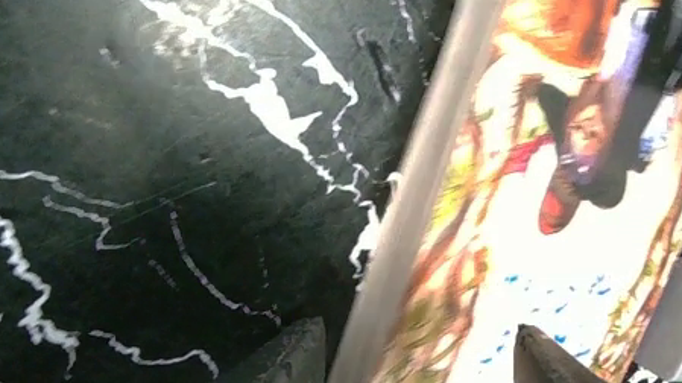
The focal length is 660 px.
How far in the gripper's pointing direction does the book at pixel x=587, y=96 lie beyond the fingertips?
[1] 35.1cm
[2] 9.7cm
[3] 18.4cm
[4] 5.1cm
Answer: 4
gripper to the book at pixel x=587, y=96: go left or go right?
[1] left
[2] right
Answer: 2
